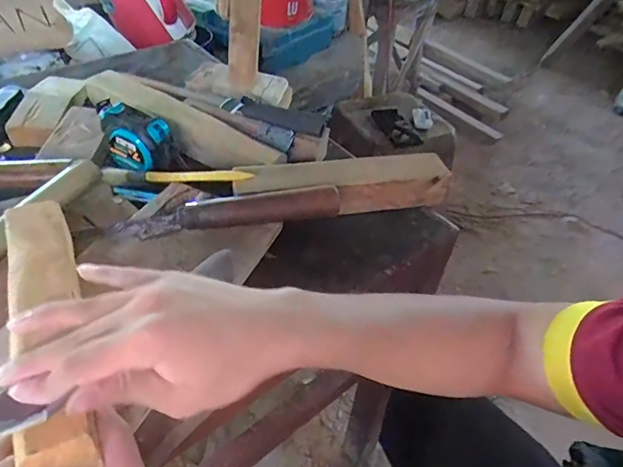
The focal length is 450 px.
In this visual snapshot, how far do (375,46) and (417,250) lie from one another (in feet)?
3.613

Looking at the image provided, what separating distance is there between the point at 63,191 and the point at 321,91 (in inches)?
35.02

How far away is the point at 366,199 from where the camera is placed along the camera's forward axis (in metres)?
0.514

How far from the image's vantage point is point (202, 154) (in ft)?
1.821

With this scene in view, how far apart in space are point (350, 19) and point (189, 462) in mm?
1064

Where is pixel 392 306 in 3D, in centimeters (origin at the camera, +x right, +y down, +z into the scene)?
(6.4, 5.7, 35.5)

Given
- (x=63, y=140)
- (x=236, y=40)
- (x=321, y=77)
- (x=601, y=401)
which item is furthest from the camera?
(x=321, y=77)

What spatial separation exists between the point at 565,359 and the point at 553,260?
150.0cm

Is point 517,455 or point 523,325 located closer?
point 523,325

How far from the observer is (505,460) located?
589 millimetres

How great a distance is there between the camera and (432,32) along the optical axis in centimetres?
220.7

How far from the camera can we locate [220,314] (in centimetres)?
26.3

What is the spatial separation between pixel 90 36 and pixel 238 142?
46.5 cm

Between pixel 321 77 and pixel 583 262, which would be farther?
pixel 583 262

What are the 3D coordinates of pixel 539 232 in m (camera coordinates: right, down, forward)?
(0.833, -0.004, 1.661)

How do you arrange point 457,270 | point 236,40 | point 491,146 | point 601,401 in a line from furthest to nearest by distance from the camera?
point 491,146 > point 457,270 > point 236,40 > point 601,401

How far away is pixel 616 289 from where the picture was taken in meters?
1.725

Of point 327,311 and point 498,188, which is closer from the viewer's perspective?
point 327,311

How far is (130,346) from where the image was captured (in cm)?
23.1

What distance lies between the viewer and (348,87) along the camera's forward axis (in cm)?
127.8

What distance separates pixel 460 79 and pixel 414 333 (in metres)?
2.261

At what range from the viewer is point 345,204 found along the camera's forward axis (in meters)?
0.518

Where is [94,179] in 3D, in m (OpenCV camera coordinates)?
(-0.228, -0.057, 0.476)
